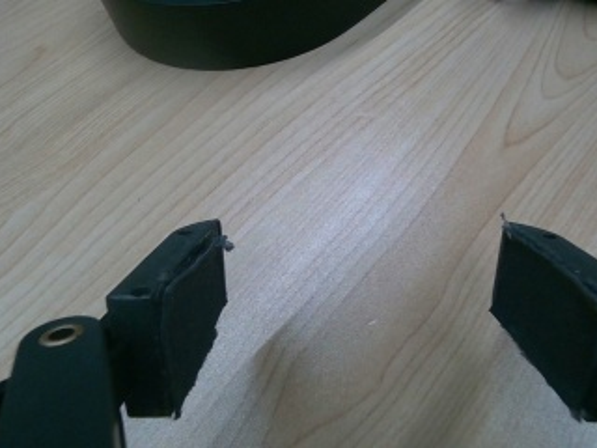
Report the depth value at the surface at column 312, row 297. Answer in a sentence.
The distance between the lens and the surface at column 312, row 297 is 12.4cm.
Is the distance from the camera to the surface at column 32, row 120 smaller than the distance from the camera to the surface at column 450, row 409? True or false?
false
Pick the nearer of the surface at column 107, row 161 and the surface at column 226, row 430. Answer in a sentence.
In this photo, of the surface at column 107, row 161 and the surface at column 226, row 430, the one closer to the camera is the surface at column 226, row 430.
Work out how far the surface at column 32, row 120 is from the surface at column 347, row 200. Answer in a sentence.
Between the surface at column 32, row 120 and the surface at column 347, row 200, the distance is 14.9cm.
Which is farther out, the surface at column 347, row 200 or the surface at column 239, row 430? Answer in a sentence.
Out of the surface at column 347, row 200 and the surface at column 239, row 430, the one further from the camera is the surface at column 347, row 200.
